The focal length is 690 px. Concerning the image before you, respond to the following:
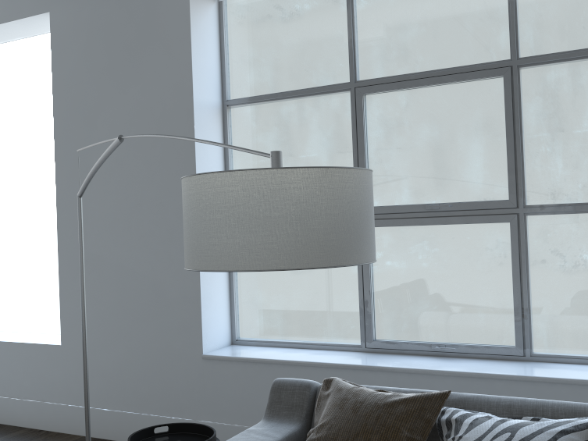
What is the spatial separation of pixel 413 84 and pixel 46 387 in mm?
3172

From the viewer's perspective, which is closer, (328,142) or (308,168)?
(308,168)

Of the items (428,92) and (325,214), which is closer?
(325,214)

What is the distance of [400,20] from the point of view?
18370 millimetres

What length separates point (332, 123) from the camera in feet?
55.6

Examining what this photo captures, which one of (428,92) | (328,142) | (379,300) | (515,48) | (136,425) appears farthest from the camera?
(428,92)

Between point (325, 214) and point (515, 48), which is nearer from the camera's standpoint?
point (325, 214)

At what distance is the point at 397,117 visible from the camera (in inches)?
722

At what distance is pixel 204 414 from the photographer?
415 centimetres

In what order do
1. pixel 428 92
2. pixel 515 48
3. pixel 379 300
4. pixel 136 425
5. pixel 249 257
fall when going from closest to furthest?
pixel 249 257, pixel 515 48, pixel 136 425, pixel 379 300, pixel 428 92

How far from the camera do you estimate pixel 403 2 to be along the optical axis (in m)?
18.7

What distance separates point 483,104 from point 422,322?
20.6 feet

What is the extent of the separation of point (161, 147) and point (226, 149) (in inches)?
16.7

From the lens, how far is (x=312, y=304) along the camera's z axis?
53.4 ft

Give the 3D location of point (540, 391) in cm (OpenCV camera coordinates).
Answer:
(116, 80, 329)

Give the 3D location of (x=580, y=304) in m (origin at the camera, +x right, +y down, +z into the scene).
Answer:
(7.72, 2.25, 18.87)

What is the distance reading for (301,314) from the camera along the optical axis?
16.2 m

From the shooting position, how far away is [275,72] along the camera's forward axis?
16.8 metres

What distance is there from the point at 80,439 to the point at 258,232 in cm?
370

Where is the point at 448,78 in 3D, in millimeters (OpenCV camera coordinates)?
(841, -774, 3782)

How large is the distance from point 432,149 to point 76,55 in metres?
14.5

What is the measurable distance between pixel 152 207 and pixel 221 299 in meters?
0.72

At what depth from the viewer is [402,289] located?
17.8 metres
